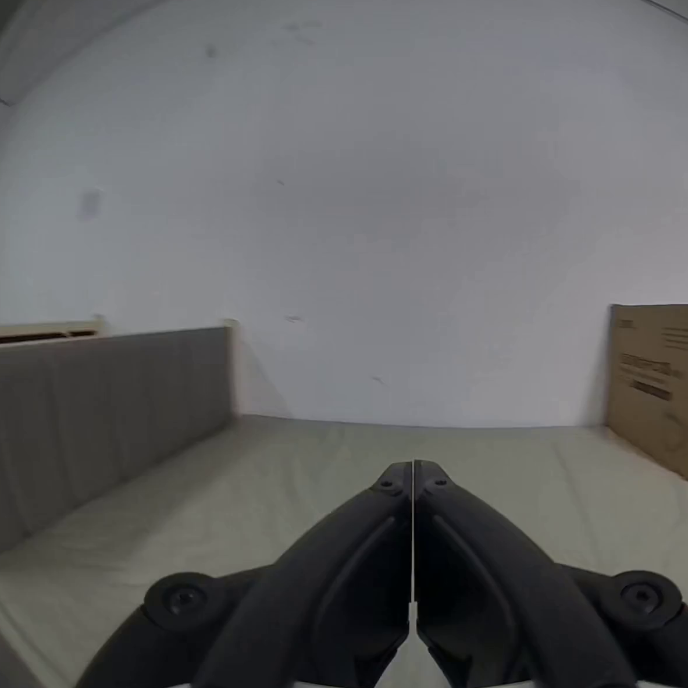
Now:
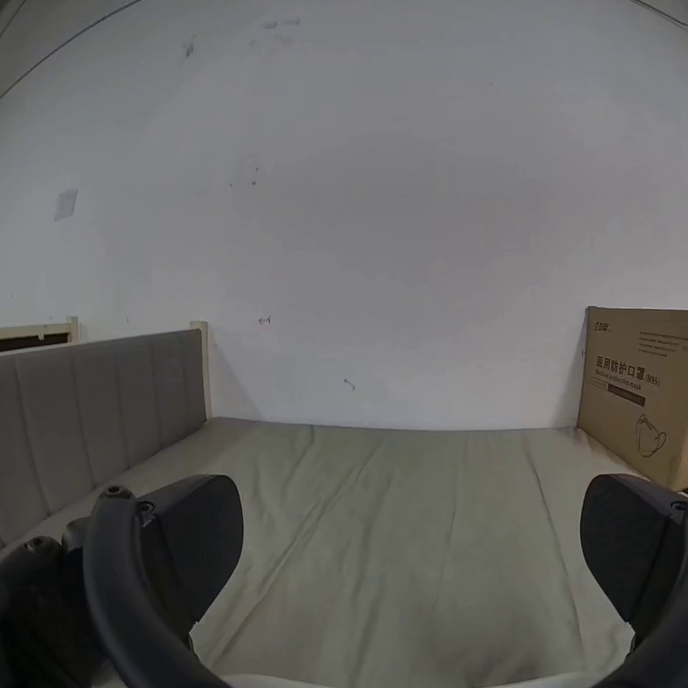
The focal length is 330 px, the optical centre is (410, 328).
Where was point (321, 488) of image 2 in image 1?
[354, 482]
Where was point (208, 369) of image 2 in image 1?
[236, 367]
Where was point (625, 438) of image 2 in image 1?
[650, 434]
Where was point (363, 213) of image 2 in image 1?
[391, 213]
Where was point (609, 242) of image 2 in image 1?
[631, 241]
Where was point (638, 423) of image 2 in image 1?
[664, 418]
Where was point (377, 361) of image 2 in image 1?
[406, 359]
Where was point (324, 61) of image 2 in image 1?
[348, 66]
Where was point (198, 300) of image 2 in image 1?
[226, 300]
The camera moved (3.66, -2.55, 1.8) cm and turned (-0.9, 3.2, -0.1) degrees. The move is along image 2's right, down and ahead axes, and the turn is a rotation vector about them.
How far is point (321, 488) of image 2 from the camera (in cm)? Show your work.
Same point in image 1: (354, 482)
Lens distortion: too large to triangulate
Estimated depth ≈ 74.0 cm
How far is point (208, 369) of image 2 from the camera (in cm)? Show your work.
Same point in image 1: (236, 367)
Lens distortion: too large to triangulate
Estimated depth ≈ 117.6 cm
